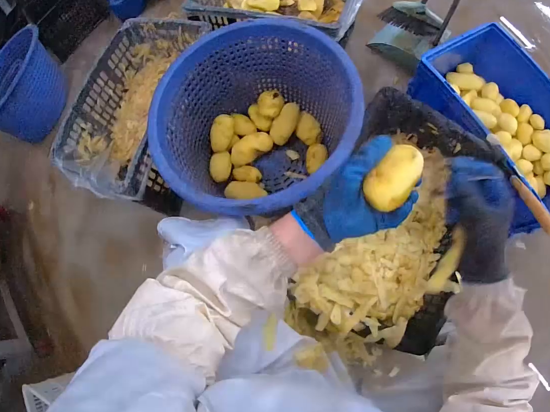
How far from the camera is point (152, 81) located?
36.79 inches

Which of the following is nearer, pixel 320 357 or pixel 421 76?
pixel 320 357

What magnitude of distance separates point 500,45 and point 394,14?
1.285 ft

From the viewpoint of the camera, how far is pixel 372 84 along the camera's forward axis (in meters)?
0.942

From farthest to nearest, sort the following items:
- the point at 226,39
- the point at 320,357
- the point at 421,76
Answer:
the point at 421,76
the point at 226,39
the point at 320,357

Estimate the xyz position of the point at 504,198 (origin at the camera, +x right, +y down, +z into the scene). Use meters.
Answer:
(0.256, -0.007, 0.278)

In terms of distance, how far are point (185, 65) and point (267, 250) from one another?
0.516 m

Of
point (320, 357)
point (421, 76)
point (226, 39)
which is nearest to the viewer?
point (320, 357)

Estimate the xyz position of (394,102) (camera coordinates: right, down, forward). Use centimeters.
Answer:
(27.4, -24.8, 65.8)

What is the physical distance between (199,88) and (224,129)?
16.6 cm

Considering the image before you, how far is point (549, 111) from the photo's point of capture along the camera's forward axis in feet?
2.305

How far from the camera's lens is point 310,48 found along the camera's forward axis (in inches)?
25.27

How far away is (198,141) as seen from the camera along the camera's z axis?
2.725 feet

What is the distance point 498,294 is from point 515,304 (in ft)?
0.087

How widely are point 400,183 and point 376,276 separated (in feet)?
1.086

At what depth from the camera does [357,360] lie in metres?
0.782

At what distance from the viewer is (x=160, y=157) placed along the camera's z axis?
582mm

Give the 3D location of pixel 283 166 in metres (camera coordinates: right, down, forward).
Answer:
(0.025, -0.118, 0.930)

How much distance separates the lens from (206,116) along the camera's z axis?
839mm

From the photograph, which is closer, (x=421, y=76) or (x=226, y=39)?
(x=226, y=39)

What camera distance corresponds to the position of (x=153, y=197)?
0.804 metres

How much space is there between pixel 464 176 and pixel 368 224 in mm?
134
